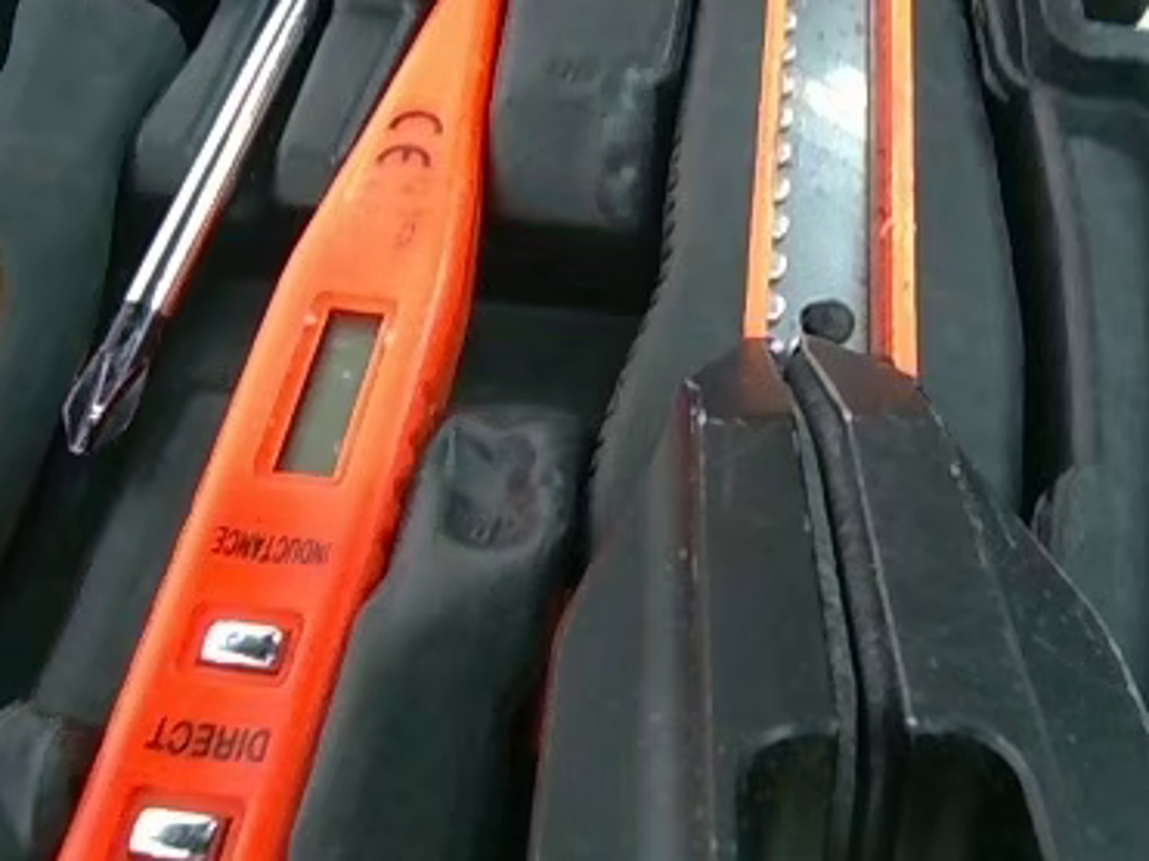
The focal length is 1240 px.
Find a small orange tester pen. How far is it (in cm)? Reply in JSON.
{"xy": [174, 856], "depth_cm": 8.8}
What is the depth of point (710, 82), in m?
0.128
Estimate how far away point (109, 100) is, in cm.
12.9
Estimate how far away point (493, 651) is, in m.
0.095
